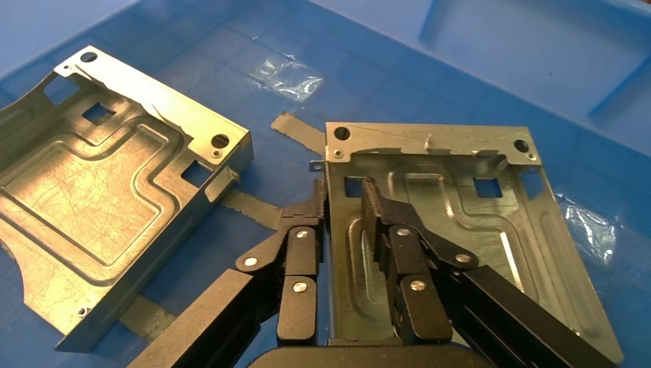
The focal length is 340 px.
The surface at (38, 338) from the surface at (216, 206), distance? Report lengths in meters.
0.13 m
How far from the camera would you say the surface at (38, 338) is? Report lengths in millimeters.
194 mm
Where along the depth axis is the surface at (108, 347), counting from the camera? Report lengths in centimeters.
19 cm
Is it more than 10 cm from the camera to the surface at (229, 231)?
yes
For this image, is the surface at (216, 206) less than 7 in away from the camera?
no
